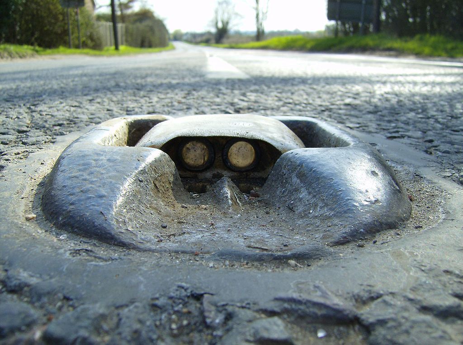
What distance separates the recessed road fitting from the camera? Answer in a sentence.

It's about 13.9 inches away.

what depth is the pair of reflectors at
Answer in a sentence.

The camera is 14.1 inches from the pair of reflectors.

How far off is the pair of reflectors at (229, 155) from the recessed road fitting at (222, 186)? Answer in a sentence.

It comes to 0.7 inches.

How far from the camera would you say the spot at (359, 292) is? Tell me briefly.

12.8 inches, roughly.

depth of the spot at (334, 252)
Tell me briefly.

13.1 inches.

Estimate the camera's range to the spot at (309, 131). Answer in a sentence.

I'd estimate 14.7 inches.

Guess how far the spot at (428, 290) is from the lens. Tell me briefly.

Somewhere near 12.9 inches.

